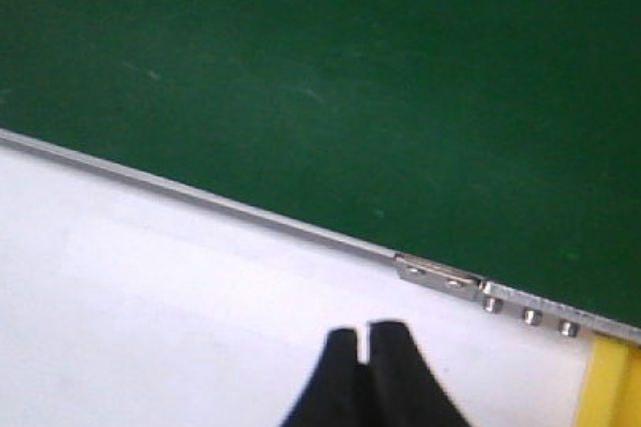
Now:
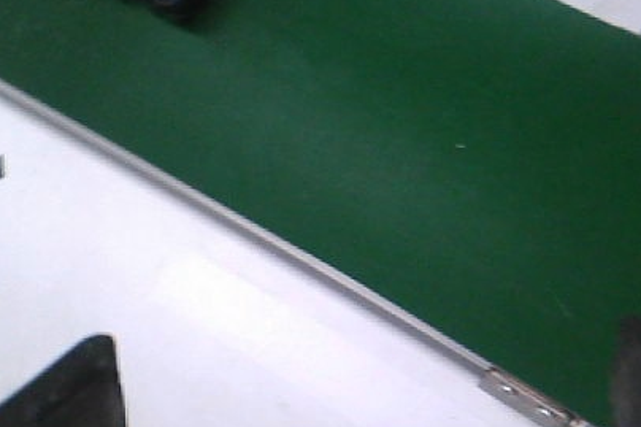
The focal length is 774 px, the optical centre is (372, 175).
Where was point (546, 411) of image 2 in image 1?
[455, 282]
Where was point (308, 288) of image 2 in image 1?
[220, 225]
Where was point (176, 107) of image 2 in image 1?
[27, 67]
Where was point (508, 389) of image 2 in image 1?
[415, 271]
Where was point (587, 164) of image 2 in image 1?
[455, 35]
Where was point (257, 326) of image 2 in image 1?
[176, 273]
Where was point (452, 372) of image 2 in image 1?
[378, 274]
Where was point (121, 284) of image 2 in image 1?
[29, 264]
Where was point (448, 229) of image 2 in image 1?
[328, 131]
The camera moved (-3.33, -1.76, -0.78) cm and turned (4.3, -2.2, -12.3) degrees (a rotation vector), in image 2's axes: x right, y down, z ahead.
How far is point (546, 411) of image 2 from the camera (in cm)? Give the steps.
In image 1: (455, 282)
Lens distortion: small
Corrected for the turn = (455, 282) rotated by (-4.3, 2.2, 12.3) degrees = (455, 361)
Shift in x = 455 - 546 = -91 px
Pixels from centre = 455 - 372 = 83 px
Depth = (focal length * move right - pixels from centre * move ahead) / shift = (774 * (-3.33) - 83 * (-0.78)) / (-91) = (-2577.42 - (-64.74)) / (-91) = -2512.68 / (-91) = 27.6 cm
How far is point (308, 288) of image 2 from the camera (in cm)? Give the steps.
In image 1: (220, 225)
Lens distortion: small
Corrected for the turn = (220, 225) rotated by (-4.3, 2.2, 12.3) degrees = (236, 252)
Shift in x = 236 - 308 = -72 px
Pixels from centre = 236 - 372 = -136 px
Depth = (focal length * move right - pixels from centre * move ahead) / shift = (774 * (-3.33) - (-136) * (-0.78)) / (-72) = (-2577.42 - 106.08) / (-72) = -2683.5 / (-72) = 37.3 cm
